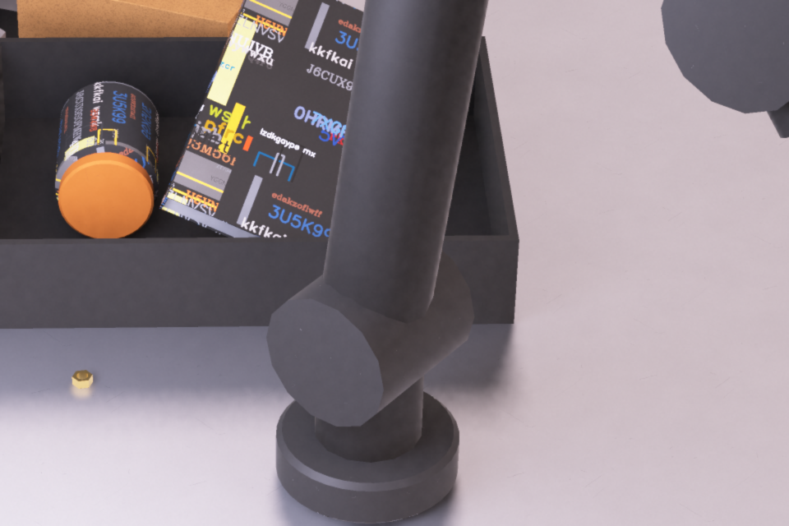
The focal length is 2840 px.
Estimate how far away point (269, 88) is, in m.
2.168
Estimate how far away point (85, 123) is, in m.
2.190
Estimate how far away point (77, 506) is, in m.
1.931
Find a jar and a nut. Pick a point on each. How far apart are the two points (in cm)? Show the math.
Jar: pixel (108, 160), depth ~ 214.7 cm
Nut: pixel (82, 379), depth ~ 203.8 cm
Difference in the image plane ~ 16.1 cm
Depth difference = 214.7 - 203.8 = 10.9 cm
Straight-line distance = sqrt(difference in the image plane**2 + depth difference**2) = sqrt(16.1**2 + 10.9**2) = 19.4 cm
